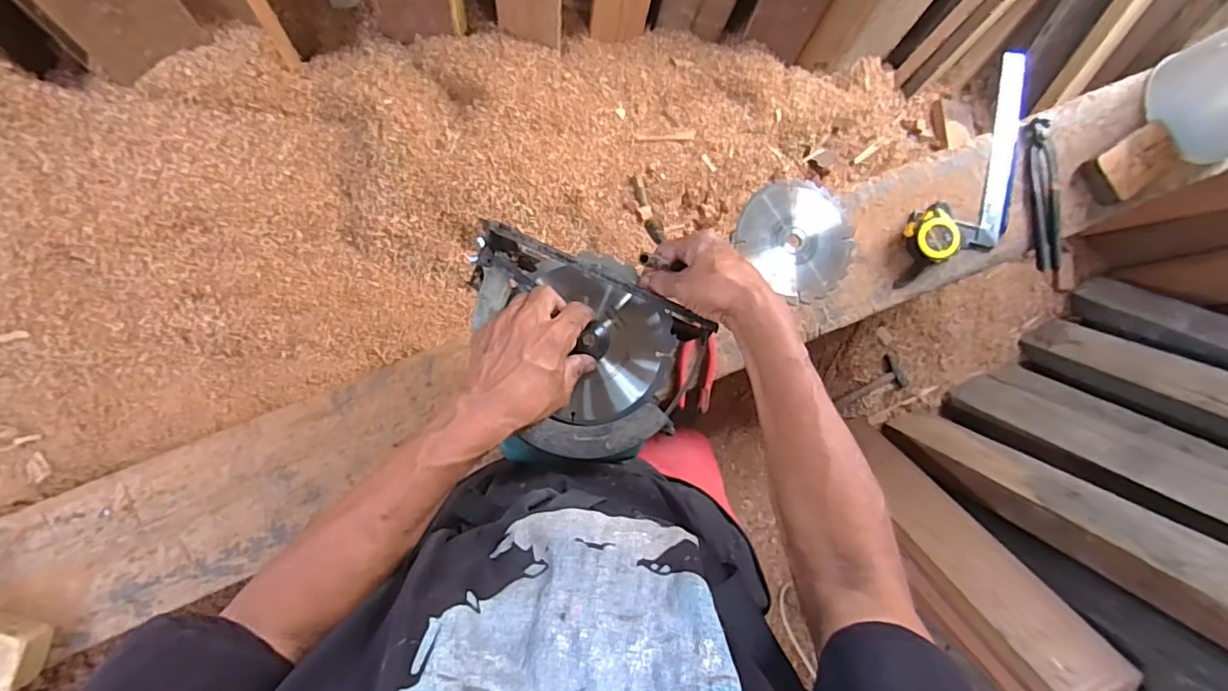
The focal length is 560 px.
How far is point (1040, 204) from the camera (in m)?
0.820
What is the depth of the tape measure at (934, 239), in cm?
79.0
